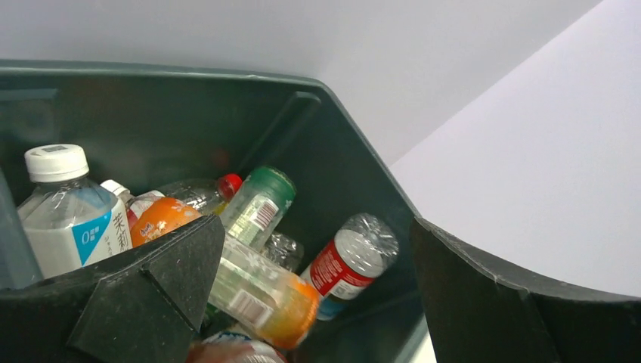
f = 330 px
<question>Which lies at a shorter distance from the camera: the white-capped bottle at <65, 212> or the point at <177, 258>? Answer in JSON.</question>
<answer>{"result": "point at <177, 258>"}</answer>
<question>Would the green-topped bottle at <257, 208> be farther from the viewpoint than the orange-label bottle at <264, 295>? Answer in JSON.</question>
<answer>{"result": true}</answer>
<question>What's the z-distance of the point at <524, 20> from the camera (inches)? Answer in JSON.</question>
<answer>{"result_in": 20.9}</answer>
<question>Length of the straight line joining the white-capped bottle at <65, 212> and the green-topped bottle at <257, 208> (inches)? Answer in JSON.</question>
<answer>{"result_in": 7.6}</answer>
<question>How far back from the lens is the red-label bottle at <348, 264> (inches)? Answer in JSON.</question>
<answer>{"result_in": 13.3}</answer>
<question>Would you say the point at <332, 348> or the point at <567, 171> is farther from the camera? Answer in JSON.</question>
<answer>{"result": "point at <567, 171>"}</answer>
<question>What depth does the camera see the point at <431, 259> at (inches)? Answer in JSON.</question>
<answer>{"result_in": 4.5}</answer>
